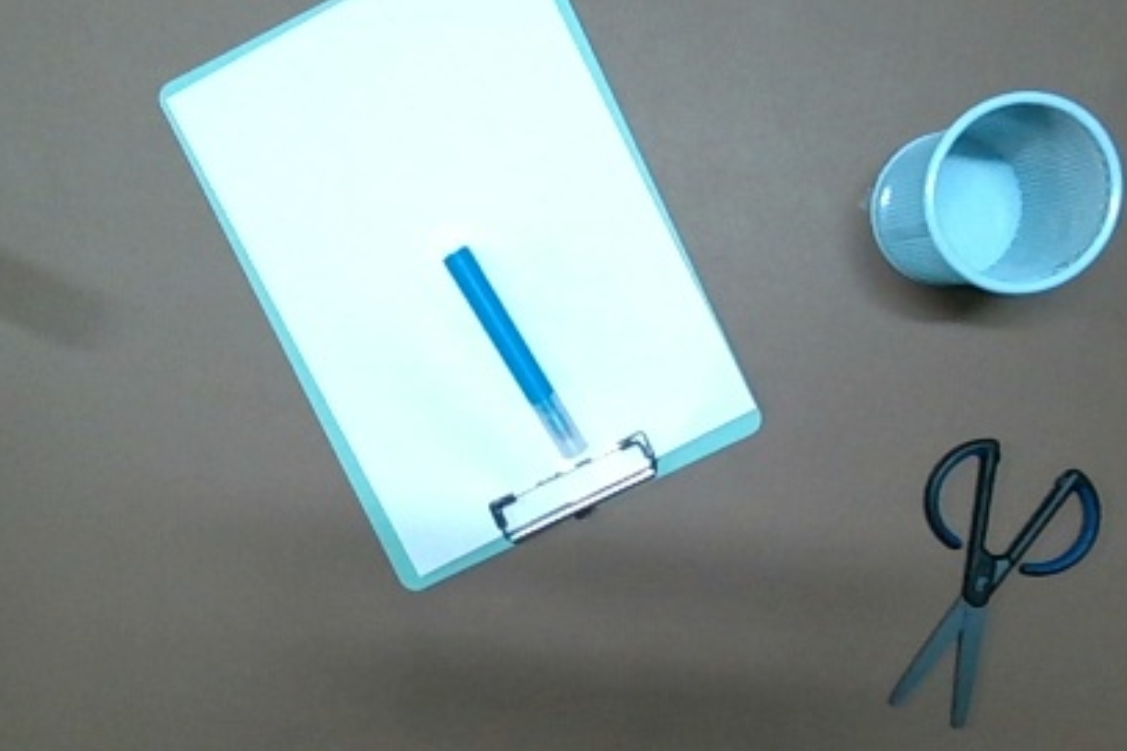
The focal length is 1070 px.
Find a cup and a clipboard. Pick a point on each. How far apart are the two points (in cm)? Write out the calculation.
Cup: at (998, 205), depth ≈ 56.5 cm
Clipboard: at (426, 117), depth ≈ 57.8 cm
Difference in the image plane ≈ 30.9 cm
Depth difference = 57.8 - 56.5 = 1.3 cm
Straight-line distance = √(difference in the image plane² + depth difference²) = √(30.9² + 1.3²) = 30.9 cm
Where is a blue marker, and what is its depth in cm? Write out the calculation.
Location: (465, 263)
Edge pixels: (454, 251), (576, 454)
Size in pixels = √((576 - 454)² + (454 - 251)²) = 237 px
Physical size ≈ 12.9 cm
Distance = focal length · physical size / size in pixels = 1070 · 12.9 / 237 = 58.2 cm
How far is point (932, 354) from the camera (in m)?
0.586
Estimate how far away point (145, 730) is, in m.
0.621
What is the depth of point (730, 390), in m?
0.589
